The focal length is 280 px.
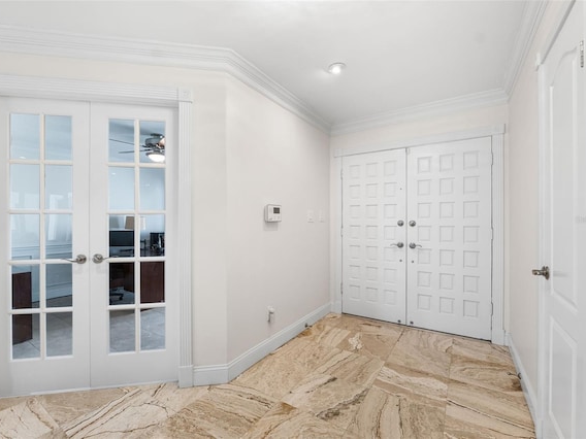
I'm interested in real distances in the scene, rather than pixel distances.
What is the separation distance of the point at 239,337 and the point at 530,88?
9.39 ft

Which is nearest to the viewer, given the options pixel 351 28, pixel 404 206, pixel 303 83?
pixel 351 28

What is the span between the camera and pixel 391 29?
1.99 meters

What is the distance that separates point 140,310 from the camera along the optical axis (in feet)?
7.09

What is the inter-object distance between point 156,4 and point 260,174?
1405 millimetres

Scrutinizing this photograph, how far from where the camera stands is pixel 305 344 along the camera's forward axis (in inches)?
114

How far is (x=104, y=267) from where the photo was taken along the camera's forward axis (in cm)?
209

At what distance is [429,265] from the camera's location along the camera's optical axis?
327cm

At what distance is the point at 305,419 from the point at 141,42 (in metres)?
2.87

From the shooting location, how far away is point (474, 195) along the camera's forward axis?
3050 mm

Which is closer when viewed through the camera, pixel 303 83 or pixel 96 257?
pixel 96 257

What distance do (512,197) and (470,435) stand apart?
6.70 ft

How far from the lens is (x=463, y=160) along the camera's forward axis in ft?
10.2

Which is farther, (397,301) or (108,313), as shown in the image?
(397,301)

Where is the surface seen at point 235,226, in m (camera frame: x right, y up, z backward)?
(-0.49, -0.06, -2.32)

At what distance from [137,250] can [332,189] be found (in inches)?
100

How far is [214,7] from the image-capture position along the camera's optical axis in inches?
68.7

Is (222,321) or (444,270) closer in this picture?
(222,321)

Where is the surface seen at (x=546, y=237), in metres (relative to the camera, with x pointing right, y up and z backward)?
(1.39, -0.10, -1.60)

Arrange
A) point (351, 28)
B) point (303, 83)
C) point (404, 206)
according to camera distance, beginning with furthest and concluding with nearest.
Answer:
point (404, 206) > point (303, 83) > point (351, 28)

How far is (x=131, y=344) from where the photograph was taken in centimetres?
215

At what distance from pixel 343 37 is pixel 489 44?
44.0 inches

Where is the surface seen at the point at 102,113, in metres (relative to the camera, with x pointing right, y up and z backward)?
(-1.47, 0.81, -2.09)
